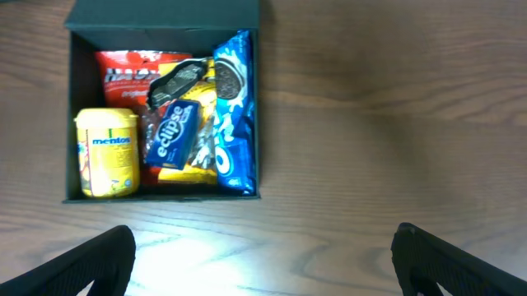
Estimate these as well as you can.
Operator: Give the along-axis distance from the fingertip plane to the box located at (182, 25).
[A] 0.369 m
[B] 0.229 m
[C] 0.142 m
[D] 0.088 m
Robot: B
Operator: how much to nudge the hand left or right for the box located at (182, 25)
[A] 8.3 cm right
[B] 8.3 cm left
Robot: B
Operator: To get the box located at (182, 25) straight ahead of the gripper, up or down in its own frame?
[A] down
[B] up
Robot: B
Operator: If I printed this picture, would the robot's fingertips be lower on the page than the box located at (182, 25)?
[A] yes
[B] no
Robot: A
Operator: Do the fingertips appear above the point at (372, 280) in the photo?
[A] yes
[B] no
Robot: A
